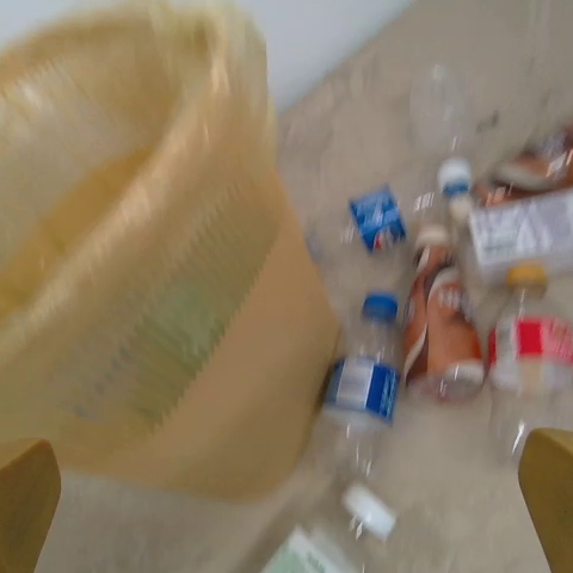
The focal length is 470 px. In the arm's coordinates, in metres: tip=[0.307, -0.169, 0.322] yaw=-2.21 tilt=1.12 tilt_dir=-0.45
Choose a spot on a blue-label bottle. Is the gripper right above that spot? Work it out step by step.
Blue-label bottle: pixel (363, 382)
Spot straight below the gripper: (434, 571)
Offset right in the picture: about -0.026 m
Offset up in the picture: about 0.122 m
Picture right, in the arm's axes = (cos(yaw), sin(yaw)) = (cos(-2.21), sin(-2.21)) = (-0.597, -0.803)
Picture up, in the arm's axes = (-sin(yaw), cos(yaw)) = (0.803, -0.597)
Move = offset right * picture right + offset up * picture up = -0.026 * (-0.597, -0.803) + 0.122 * (0.803, -0.597) = (0.113, -0.052) m
Target = tip + move = (0.307, -0.169) + (0.113, -0.052) = (0.420, -0.221) m
Length of the move = sqrt(0.113^2 + (-0.052)^2) = 0.124 m
Lined up (within 0.02 m)? 0.124 >= 0.02, so no
